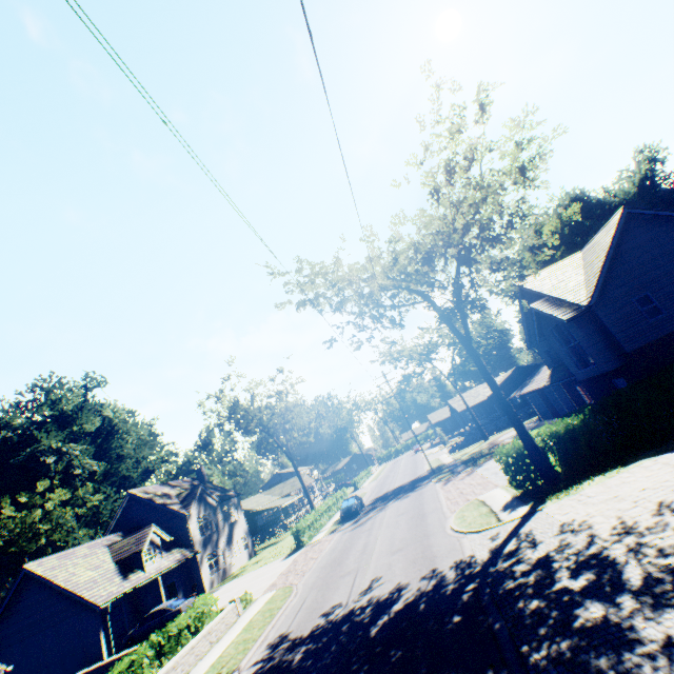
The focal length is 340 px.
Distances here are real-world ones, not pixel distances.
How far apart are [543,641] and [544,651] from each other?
0.87 ft

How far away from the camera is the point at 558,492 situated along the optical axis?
14148mm

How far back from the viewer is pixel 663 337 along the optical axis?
19203 millimetres

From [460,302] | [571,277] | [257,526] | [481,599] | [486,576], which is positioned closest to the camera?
[481,599]

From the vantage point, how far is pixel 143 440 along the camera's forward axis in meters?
70.7

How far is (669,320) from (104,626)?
136 feet

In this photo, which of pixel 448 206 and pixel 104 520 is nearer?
pixel 448 206

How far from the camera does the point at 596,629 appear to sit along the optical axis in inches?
252

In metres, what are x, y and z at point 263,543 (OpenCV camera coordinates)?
(-10.02, 28.34, 46.16)

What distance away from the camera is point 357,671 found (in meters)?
8.71

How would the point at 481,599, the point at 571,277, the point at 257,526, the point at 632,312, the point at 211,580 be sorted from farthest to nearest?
1. the point at 257,526
2. the point at 211,580
3. the point at 571,277
4. the point at 632,312
5. the point at 481,599

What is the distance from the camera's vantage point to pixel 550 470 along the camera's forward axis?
50.5 ft

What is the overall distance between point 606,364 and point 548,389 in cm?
1247

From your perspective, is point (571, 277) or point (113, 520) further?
point (113, 520)

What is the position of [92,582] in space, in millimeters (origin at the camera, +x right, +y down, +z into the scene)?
(-16813, 16885, 23141)

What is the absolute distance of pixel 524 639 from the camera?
705 centimetres

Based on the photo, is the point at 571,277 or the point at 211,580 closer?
the point at 571,277

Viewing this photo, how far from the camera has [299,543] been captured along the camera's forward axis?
98.1 feet

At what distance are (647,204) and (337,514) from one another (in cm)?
5754

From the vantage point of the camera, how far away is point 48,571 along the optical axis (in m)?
23.2

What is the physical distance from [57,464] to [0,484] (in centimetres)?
615

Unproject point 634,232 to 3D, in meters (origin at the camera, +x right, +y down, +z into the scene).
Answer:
(18.59, -6.55, 21.06)

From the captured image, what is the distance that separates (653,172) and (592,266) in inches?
1526
